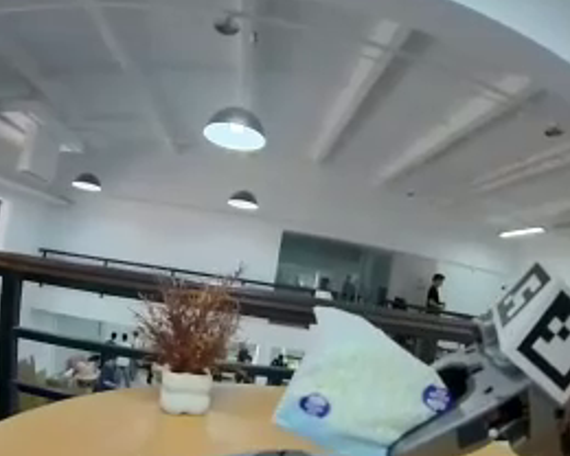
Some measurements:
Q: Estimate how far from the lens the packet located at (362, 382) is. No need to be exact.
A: 0.2 m, roughly.
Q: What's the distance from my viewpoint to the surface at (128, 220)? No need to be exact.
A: 5.2 m from the camera.
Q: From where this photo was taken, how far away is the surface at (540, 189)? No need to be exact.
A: Roughly 4.3 m.
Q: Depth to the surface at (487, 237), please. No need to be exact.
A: It's 5.6 m away.
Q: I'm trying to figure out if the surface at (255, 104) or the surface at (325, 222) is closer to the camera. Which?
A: The closer one is the surface at (255, 104).
